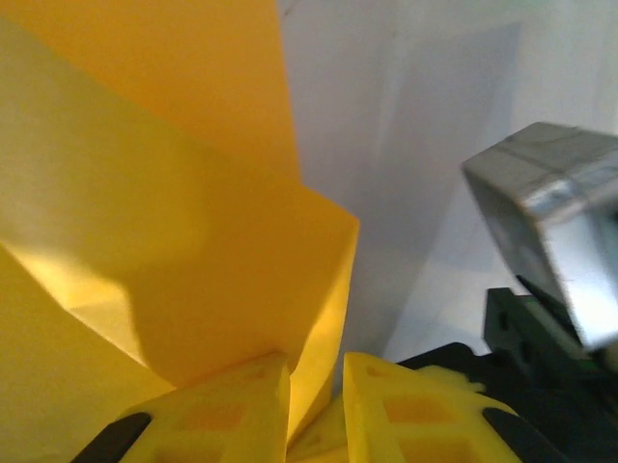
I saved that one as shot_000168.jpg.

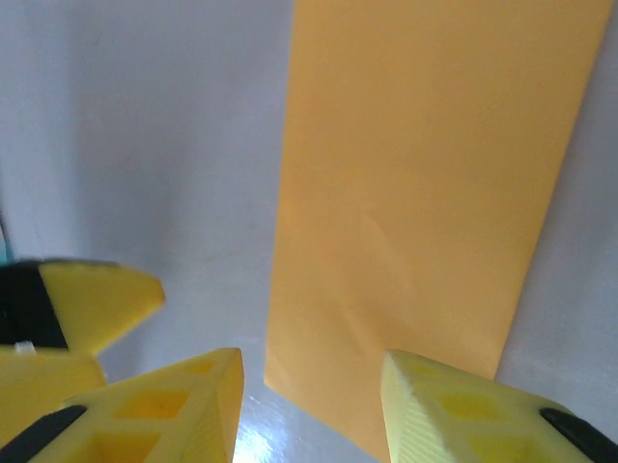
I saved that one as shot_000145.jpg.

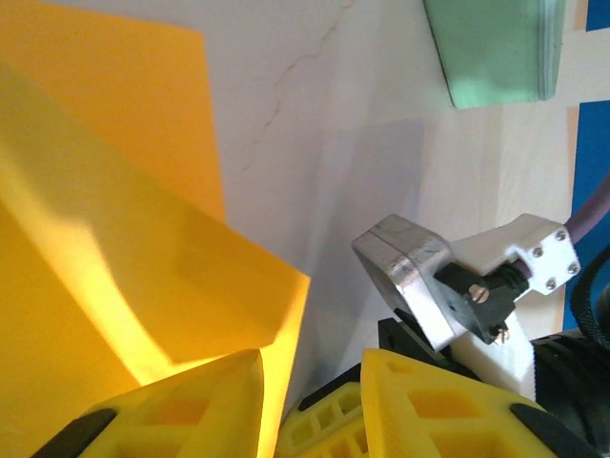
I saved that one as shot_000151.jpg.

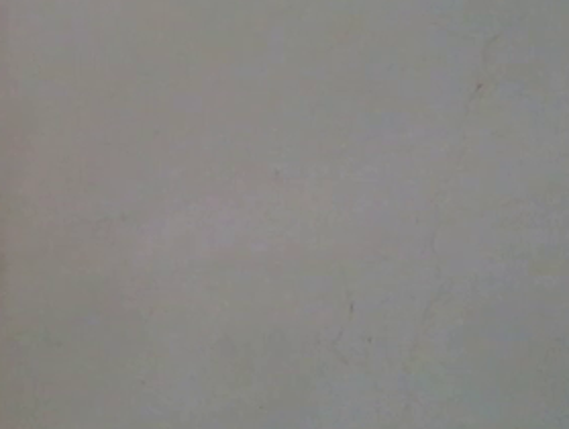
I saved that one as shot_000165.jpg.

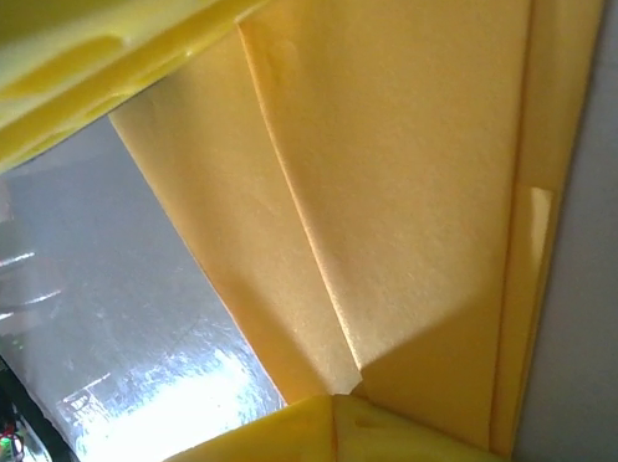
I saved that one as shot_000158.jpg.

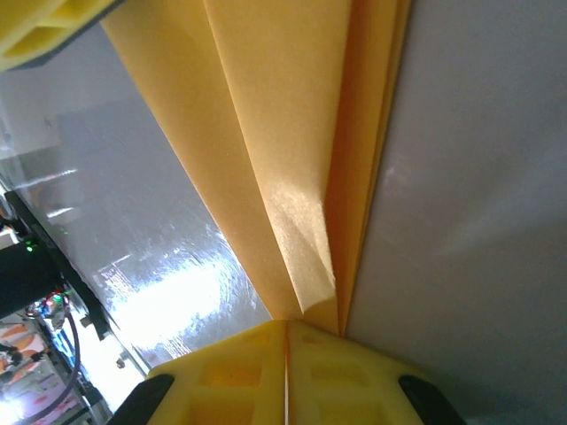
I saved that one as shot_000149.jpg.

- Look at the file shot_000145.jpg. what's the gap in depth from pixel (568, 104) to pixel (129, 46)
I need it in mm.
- 111 millimetres.
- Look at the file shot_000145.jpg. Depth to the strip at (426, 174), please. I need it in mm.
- 133 millimetres.
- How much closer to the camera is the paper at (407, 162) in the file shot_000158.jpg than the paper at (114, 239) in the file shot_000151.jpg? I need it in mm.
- 34 millimetres.
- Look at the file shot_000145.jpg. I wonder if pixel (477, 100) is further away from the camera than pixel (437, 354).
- No.
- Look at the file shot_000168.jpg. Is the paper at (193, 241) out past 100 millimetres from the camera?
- No.
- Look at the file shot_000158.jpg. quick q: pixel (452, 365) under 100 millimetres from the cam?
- Yes.
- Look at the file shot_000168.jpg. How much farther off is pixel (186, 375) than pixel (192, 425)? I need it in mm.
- 24 millimetres.
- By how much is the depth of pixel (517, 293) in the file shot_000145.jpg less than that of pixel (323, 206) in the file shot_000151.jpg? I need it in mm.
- 61 millimetres.
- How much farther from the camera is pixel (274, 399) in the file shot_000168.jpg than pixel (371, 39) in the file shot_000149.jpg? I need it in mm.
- 21 millimetres.
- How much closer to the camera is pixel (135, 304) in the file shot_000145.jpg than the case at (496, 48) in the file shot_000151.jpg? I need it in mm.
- 106 millimetres.
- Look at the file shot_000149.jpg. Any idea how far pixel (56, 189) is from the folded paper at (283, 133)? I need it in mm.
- 227 millimetres.
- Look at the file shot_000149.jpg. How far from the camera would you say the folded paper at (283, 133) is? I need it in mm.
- 67 millimetres.
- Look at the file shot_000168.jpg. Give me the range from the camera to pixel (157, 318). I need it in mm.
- 79 millimetres.
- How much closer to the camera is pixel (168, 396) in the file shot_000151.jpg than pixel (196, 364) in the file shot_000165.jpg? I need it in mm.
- 160 millimetres.
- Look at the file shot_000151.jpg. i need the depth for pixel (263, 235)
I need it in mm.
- 147 millimetres.
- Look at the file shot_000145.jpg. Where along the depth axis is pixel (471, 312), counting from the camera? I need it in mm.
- 135 millimetres.
